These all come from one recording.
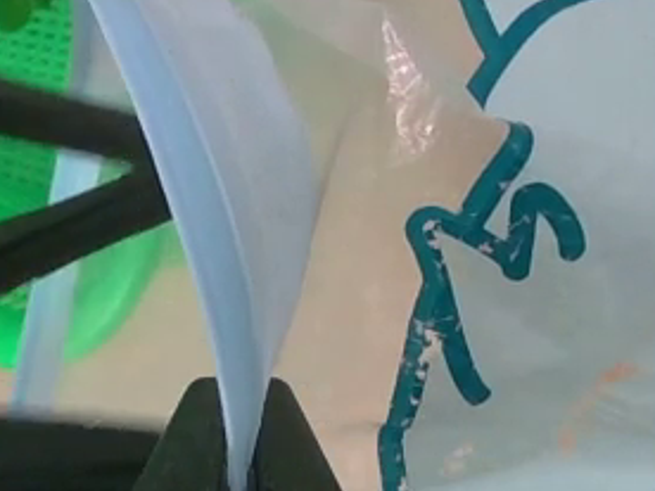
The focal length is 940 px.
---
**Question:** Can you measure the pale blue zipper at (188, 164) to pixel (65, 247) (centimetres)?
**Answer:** 6.8

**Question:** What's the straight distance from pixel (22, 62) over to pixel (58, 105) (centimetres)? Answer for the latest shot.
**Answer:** 32.2

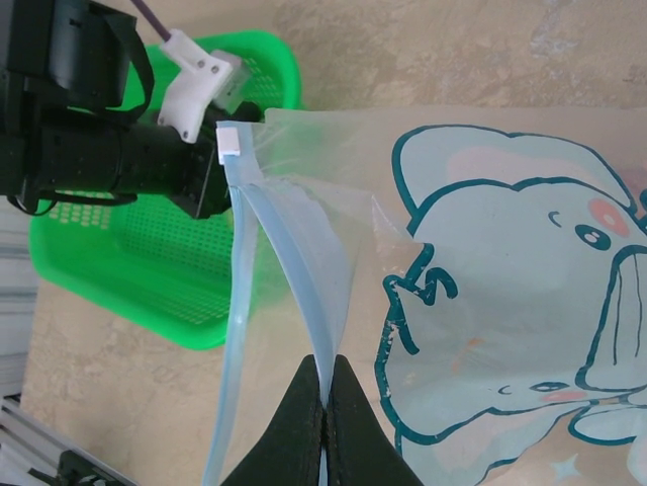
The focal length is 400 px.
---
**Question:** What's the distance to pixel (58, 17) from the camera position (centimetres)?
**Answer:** 21.9

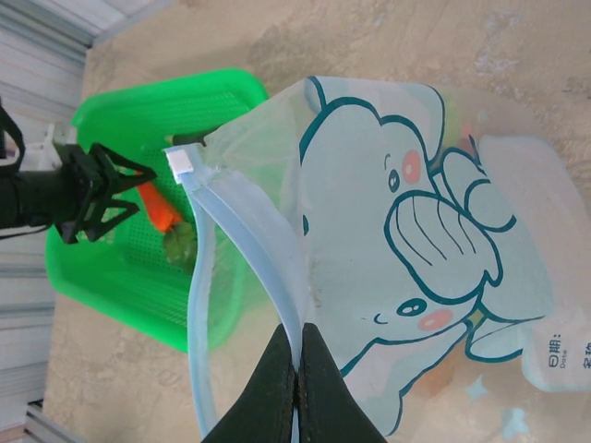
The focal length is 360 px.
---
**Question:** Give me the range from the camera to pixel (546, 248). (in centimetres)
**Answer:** 25.6

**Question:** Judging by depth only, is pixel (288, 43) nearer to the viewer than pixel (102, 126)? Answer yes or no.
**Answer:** Yes

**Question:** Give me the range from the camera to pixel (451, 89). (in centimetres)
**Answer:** 31.7

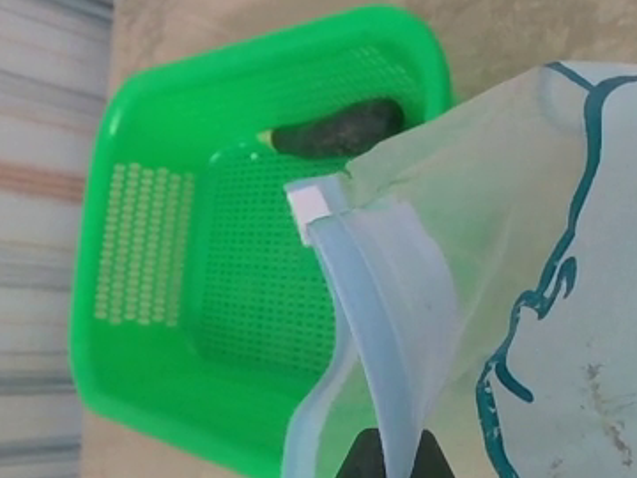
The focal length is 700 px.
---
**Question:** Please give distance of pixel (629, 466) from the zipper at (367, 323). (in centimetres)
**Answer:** 21.2

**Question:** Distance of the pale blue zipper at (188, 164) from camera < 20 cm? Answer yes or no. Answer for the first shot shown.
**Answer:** Yes

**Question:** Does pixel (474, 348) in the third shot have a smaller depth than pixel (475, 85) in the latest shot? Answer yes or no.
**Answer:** Yes

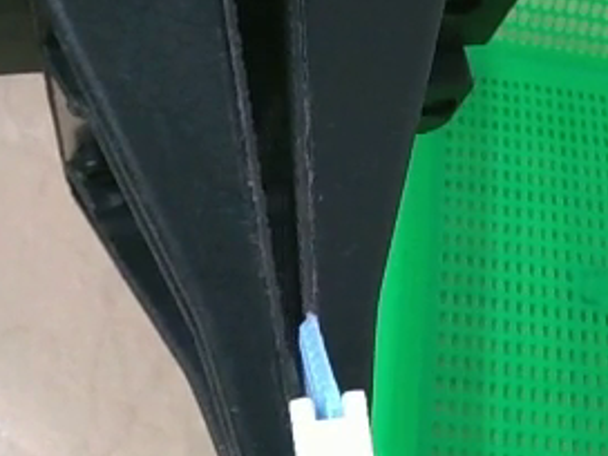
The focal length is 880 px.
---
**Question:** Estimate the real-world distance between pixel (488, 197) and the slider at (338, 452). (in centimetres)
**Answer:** 40.6

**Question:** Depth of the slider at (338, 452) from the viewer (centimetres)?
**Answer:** 9.1

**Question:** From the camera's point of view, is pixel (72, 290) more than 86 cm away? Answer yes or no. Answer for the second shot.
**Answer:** No

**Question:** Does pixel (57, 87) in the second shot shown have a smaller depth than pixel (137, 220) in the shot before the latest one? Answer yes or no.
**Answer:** Yes

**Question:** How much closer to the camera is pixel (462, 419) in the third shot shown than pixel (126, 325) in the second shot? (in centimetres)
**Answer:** 24.2

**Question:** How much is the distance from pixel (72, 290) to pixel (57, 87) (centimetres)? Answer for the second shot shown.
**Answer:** 26.4

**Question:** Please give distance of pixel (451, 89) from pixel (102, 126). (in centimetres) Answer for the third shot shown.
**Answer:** 46.1

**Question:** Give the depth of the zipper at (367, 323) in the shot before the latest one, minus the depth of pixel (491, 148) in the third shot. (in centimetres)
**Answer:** -18.6

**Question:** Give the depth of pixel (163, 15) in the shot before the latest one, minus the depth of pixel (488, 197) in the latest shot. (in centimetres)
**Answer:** 27.8

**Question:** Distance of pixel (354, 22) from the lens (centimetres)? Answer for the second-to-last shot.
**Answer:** 38.5

